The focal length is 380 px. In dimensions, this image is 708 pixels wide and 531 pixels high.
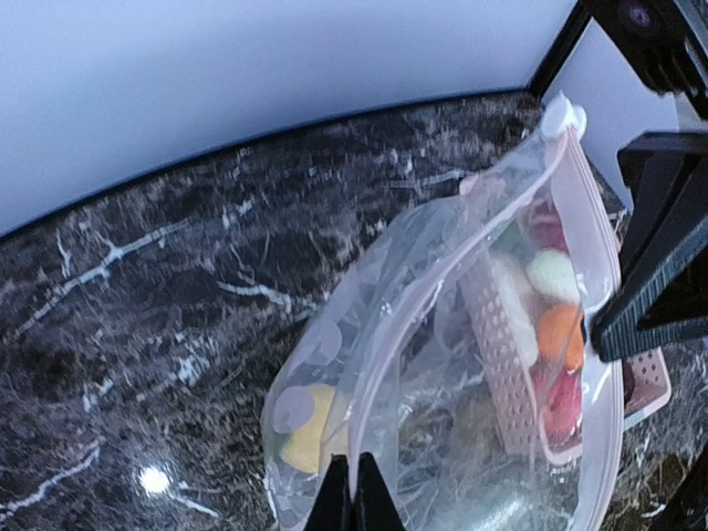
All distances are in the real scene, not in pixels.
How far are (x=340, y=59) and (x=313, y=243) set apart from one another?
0.249 metres

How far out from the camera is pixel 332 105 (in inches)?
20.18

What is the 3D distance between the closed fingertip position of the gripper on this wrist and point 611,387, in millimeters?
91

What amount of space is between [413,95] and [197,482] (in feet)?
1.962

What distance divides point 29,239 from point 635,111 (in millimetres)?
954

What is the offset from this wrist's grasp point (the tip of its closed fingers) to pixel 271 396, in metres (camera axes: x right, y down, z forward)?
(-0.071, 0.067, 0.245)

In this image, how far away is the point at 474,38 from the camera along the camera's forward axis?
0.496 meters

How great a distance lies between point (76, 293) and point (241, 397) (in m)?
0.221

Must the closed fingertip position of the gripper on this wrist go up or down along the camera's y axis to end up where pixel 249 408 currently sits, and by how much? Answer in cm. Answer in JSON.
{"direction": "down", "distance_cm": 7.8}

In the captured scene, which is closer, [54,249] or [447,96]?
[54,249]

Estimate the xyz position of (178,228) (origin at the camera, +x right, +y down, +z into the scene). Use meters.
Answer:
(-0.187, -0.044, 0.400)

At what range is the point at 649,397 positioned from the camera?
1.025 feet

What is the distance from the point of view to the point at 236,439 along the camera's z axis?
0.315m

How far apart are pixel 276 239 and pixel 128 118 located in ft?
0.750

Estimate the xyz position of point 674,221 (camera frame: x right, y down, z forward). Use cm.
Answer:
(10.7, -1.5, 9.0)

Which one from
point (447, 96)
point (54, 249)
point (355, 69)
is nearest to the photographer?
point (54, 249)

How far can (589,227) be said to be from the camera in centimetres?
10.5

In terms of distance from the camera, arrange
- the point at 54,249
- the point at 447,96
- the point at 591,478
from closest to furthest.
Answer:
the point at 591,478 < the point at 54,249 < the point at 447,96

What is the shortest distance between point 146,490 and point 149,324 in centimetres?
16.6

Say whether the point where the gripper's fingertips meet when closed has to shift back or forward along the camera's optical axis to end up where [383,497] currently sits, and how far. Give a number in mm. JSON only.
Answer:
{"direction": "back", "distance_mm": 24}

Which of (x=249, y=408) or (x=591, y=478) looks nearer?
(x=591, y=478)

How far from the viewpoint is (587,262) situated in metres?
0.104

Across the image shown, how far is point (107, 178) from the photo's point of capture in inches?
16.54

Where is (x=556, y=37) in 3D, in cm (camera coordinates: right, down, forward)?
(40.8, -44.1, 55.6)

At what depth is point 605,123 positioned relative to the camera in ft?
1.830

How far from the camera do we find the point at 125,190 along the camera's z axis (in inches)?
16.21

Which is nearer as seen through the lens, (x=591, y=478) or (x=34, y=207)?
(x=591, y=478)
